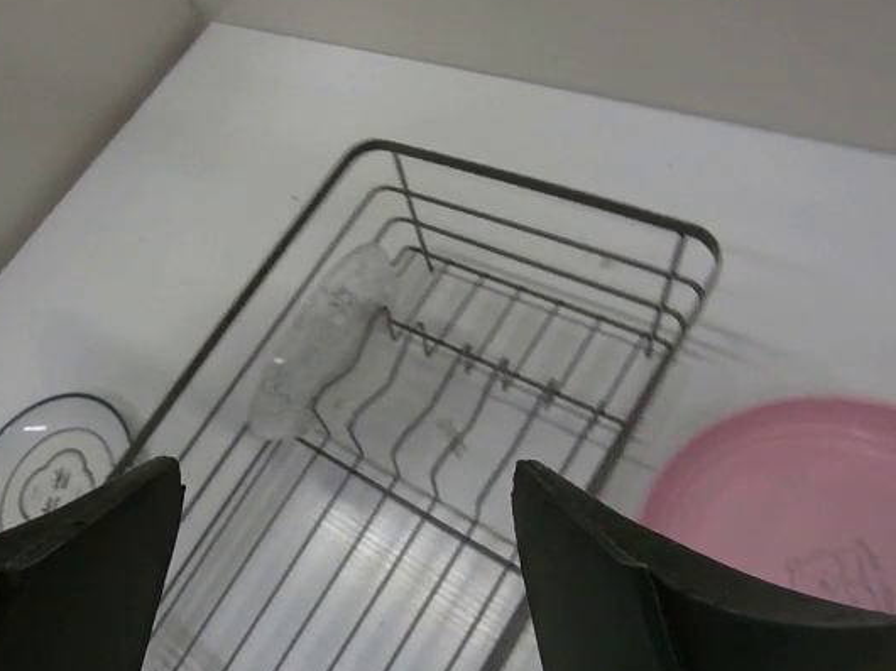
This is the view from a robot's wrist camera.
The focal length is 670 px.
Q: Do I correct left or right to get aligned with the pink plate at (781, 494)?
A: Right.
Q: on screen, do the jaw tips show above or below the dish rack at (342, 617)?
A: Above.
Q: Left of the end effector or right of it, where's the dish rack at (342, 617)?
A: Left.
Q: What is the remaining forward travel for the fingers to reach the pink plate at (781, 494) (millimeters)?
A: Roughly 114mm.
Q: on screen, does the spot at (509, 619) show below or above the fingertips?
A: Below.
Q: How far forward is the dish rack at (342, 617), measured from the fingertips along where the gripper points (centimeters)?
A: Roughly 8cm.
